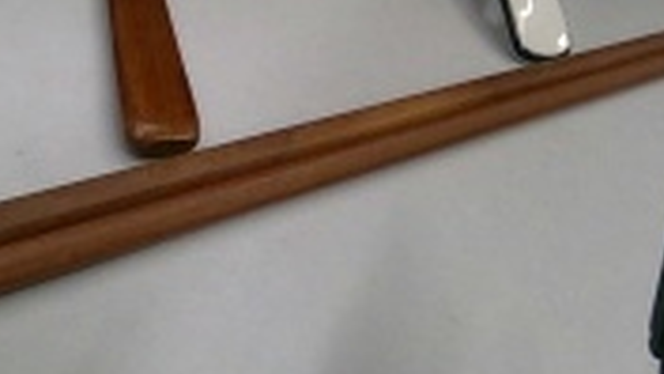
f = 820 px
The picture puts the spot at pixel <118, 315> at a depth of 14.2 cm.
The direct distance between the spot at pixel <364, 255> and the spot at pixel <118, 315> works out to 5.1 cm.
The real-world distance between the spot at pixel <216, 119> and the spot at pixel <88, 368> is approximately 6.4 cm.
